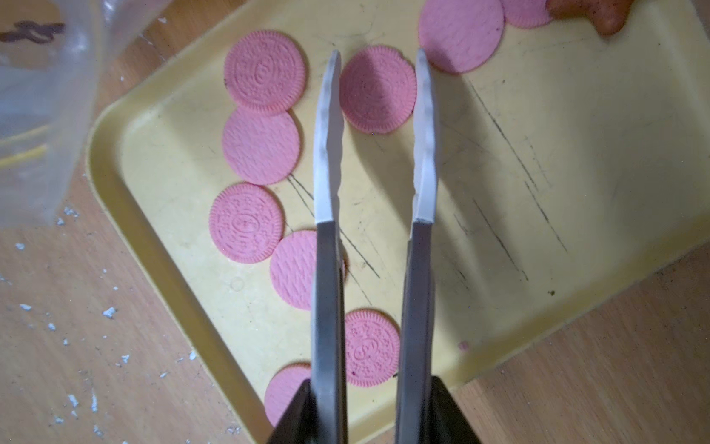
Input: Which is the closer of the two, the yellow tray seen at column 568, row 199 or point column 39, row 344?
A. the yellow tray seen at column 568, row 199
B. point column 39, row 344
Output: A
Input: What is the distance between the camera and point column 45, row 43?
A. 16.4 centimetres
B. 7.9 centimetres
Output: A
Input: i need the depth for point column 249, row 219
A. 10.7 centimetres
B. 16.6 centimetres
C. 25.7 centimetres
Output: B
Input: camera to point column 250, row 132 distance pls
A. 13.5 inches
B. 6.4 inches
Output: B
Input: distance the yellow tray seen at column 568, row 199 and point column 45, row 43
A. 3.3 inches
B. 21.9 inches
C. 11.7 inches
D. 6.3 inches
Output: C
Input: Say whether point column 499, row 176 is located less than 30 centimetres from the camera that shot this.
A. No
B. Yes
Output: B
